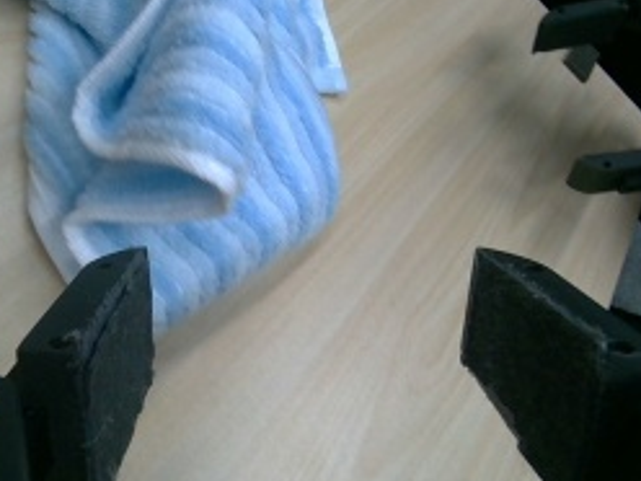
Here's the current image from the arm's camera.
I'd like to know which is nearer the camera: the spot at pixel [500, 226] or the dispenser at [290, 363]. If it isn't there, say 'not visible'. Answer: not visible
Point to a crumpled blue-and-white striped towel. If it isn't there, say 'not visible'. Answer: [192, 99]
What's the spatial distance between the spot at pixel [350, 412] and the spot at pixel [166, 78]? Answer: 12.4 cm.
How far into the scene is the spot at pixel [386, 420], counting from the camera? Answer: 20.0 cm.
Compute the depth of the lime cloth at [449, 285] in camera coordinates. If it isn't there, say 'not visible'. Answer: not visible
